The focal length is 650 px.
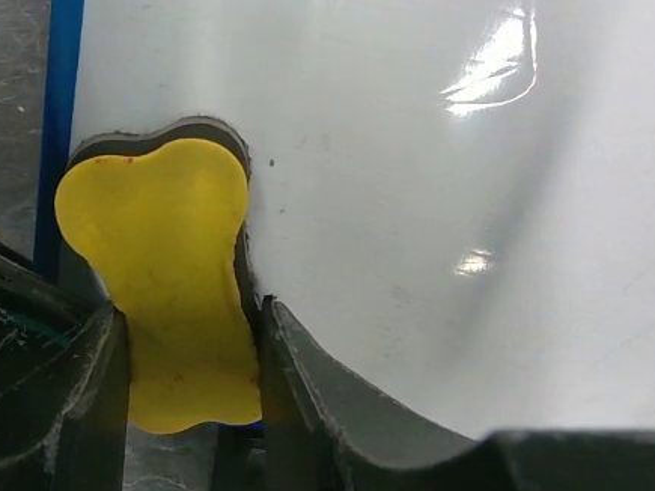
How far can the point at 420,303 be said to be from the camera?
160 millimetres

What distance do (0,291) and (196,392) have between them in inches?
2.01

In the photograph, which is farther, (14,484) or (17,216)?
(17,216)

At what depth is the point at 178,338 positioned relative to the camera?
13.5 cm

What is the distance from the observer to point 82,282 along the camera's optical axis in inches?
5.70

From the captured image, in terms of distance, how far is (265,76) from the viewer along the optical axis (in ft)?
0.43

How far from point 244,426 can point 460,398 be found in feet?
0.18

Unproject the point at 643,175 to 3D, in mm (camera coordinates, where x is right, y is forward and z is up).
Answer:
(67, 156, 15)

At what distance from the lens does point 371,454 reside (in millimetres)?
65

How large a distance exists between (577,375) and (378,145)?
0.279 ft

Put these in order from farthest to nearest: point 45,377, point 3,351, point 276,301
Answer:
point 276,301, point 3,351, point 45,377

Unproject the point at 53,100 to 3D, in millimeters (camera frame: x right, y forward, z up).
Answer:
(-55, 123, 29)

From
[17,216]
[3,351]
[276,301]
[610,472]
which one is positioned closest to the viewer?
[610,472]

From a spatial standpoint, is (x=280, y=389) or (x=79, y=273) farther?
(x=79, y=273)

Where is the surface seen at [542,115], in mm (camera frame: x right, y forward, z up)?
(43, 145, 27)

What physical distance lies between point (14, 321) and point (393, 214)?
84 mm

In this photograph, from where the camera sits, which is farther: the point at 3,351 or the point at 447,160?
the point at 447,160

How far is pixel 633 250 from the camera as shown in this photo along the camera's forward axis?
16.4cm

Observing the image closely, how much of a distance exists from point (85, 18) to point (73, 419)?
3.08 inches

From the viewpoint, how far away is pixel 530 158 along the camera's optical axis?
14.9 cm

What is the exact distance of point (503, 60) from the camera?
0.458 ft

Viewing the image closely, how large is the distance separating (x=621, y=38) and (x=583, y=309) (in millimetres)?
64

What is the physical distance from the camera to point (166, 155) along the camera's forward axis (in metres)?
0.12
